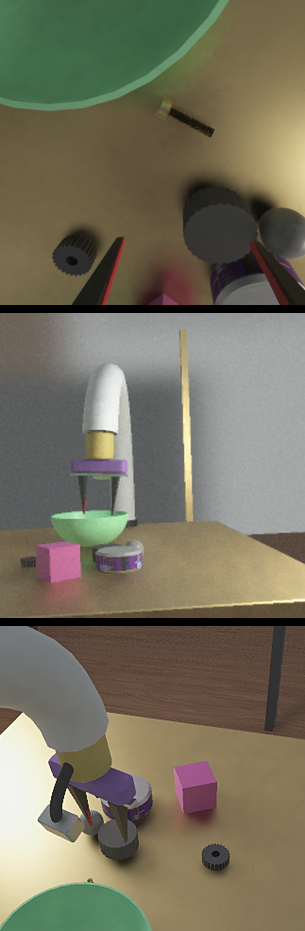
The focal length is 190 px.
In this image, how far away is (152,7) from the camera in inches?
5.06

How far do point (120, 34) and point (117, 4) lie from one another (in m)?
0.019

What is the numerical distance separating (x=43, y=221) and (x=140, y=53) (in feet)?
0.614

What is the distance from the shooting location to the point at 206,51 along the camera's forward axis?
139 millimetres

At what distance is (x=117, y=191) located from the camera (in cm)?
18.5

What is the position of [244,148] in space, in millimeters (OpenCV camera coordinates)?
(77, -3, 156)

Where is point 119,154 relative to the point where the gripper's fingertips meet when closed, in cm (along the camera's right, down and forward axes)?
(-4.5, -3.9, 8.5)

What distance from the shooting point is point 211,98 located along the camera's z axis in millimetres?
148

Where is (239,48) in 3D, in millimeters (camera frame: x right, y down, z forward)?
(62, -75, 135)

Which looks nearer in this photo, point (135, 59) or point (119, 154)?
point (135, 59)

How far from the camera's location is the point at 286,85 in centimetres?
13.8

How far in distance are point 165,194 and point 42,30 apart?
0.510 ft

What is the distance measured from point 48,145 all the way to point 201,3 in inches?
6.21

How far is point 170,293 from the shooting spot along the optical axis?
218mm

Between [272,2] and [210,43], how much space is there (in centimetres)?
4.6

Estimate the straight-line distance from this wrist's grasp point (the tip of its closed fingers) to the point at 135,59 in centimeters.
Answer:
10.7

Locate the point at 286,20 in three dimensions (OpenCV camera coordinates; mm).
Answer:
(92, -90, 126)

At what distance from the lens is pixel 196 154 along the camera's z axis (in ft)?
0.537

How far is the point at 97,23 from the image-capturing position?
0.139 m

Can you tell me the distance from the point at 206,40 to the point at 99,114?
9.9cm

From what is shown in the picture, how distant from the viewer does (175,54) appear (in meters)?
0.078
